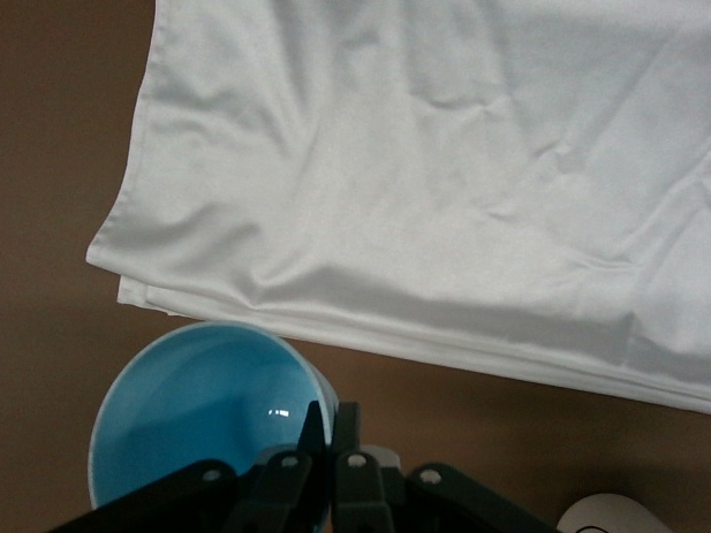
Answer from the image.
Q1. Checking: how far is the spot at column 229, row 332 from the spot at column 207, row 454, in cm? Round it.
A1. Approximately 6 cm.

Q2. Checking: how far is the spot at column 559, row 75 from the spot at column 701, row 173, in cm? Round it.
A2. Approximately 14 cm.

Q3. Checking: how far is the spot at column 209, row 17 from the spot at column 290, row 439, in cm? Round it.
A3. Approximately 34 cm.

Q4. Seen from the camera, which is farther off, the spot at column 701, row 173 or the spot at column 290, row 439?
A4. The farther one is the spot at column 701, row 173.

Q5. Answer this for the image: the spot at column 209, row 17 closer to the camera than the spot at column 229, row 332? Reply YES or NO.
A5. NO

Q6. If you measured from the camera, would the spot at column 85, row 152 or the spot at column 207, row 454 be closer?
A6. It's the spot at column 207, row 454.

